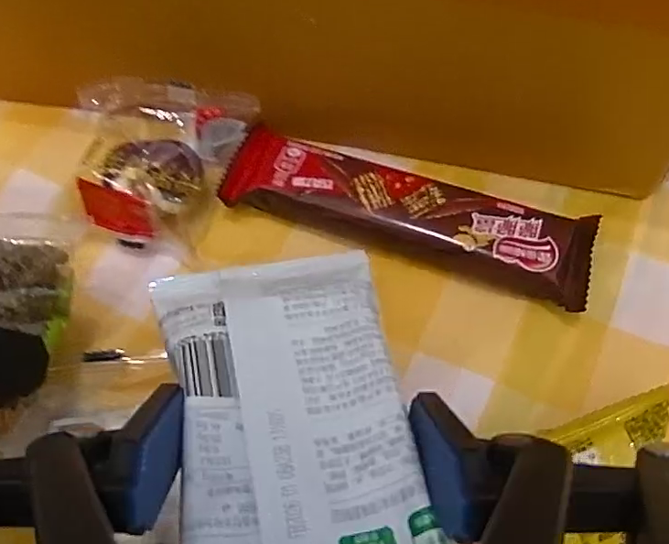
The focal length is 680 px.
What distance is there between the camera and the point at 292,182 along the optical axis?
0.740 feet

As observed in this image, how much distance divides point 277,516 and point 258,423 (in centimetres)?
2.1

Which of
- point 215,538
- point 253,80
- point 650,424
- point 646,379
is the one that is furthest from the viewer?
point 253,80

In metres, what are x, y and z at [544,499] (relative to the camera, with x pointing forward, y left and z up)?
(0.079, -0.026, -0.028)

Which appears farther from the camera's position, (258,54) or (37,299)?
(258,54)

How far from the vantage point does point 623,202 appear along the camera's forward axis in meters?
0.23

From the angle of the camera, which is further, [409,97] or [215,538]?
[409,97]

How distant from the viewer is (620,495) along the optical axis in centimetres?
8.6

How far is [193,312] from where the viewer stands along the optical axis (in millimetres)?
154

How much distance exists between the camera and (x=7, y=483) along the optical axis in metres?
0.08

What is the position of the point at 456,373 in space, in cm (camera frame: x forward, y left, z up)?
(20.8, -3.8, -3.1)

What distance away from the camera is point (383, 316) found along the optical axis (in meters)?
0.22

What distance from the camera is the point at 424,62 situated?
0.20 m

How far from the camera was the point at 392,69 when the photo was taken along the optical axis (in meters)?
0.20

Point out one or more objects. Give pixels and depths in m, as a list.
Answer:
- chocolate bar [413,212]: 0.218 m
- white packet [285,359]: 0.145 m

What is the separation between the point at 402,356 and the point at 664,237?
10.4 cm

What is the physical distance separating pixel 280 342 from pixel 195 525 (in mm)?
45

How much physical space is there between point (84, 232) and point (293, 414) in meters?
0.14
